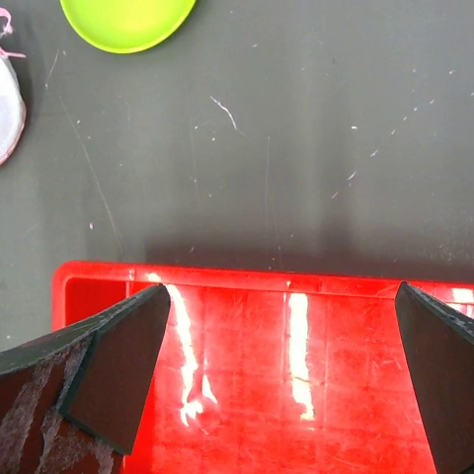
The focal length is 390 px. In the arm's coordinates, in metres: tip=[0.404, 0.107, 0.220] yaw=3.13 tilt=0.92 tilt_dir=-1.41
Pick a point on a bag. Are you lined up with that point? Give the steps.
Bag: pixel (0, 109)
Where the gripper would land if lowered vertically: (320, 274)
Offset right in the image ≈ -0.311 m
Offset up in the image ≈ 0.147 m
Image right, in the arm's axes = (cos(yaw), sin(yaw)) = (cos(3.13), sin(3.13)) = (-1.000, 0.012)
Image up, in the arm's axes = (-sin(yaw), cos(yaw)) = (-0.012, -1.000)
Move = offset right × image right + offset up × image up = -0.311 × (-1.000, 0.012) + 0.147 × (-0.012, -1.000) = (0.309, -0.151) m
Goal = tip + move = (0.404, 0.107) + (0.309, -0.151) = (0.713, -0.044) m
Distance to move = √(0.309² + (-0.151)²) = 0.344 m
Lined up (within 0.02 m)? 0.344 ≥ 0.02, so no
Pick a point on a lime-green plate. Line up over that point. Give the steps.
Lime-green plate: pixel (115, 25)
Where the gripper would land if lowered vertically: (320, 274)
Offset right in the image ≈ -0.210 m
Offset up in the image ≈ 0.234 m
Image right, in the arm's axes = (cos(yaw), sin(yaw)) = (cos(3.13), sin(3.13)) = (-1.000, 0.012)
Image up, in the arm's axes = (-sin(yaw), cos(yaw)) = (-0.012, -1.000)
Move = offset right × image right + offset up × image up = -0.210 × (-1.000, 0.012) + 0.234 × (-0.012, -1.000) = (0.207, -0.237) m
Goal = tip + move = (0.404, 0.107) + (0.207, -0.237) = (0.611, -0.130) m
Distance to move = √(0.207² + (-0.237)²) = 0.315 m
Lined up already (within 0.02 m)? 0.315 ≥ 0.02, so no
